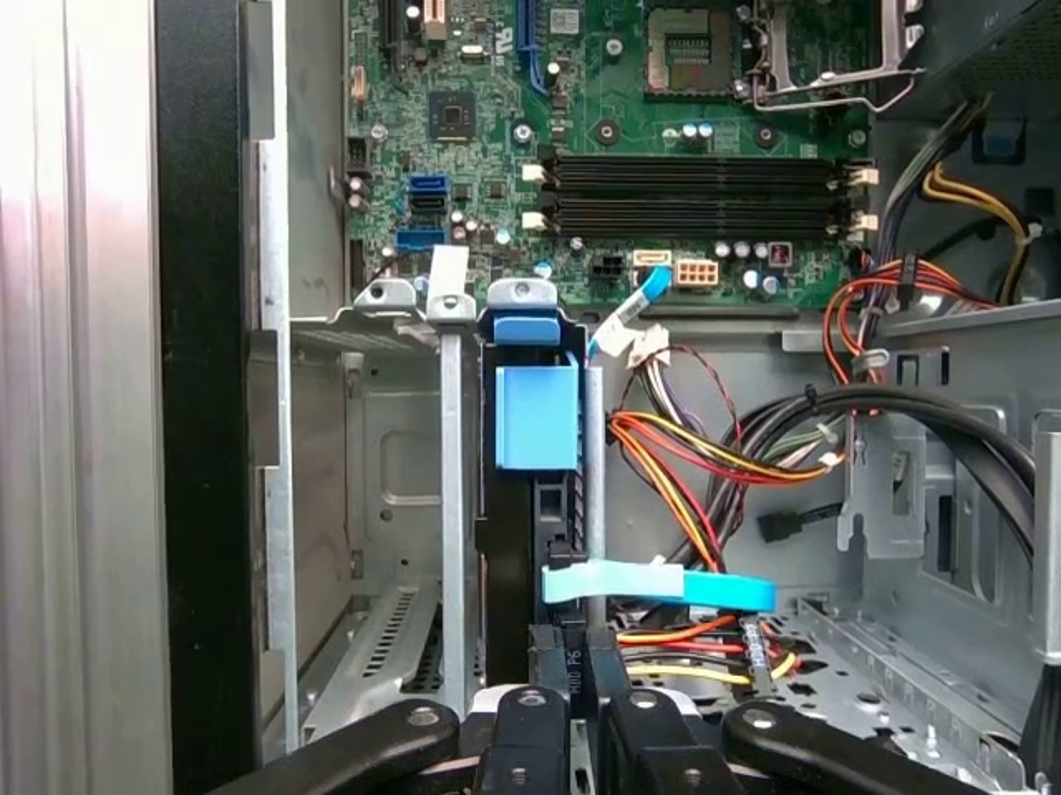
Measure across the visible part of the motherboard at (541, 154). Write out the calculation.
Actual span ≈ 24.2 cm
Edge pixels: (347, 154), (866, 154)
Span in the image = 866 - 347 = 519 px
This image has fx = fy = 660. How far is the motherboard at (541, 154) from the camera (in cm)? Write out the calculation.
Distance from the camera = focal length * actual span / span in the image = 660 * 24.2 / 519 = 30.8 cm
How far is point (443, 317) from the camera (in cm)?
16.3
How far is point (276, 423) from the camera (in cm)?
15.6
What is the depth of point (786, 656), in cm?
27.1
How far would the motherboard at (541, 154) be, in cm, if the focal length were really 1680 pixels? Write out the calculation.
Distance from the camera = focal length * actual span / span in the image = 1680 * 24.2 / 519 = 78.3 cm
